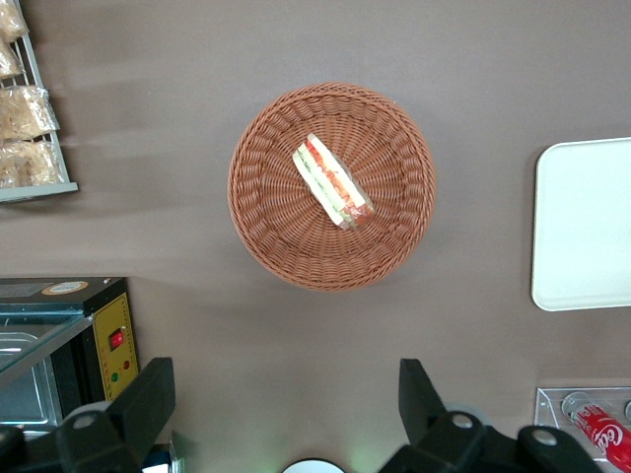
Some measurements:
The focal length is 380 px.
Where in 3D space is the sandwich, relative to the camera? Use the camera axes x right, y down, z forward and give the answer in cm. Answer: (2.0, -7.4, 49.2)
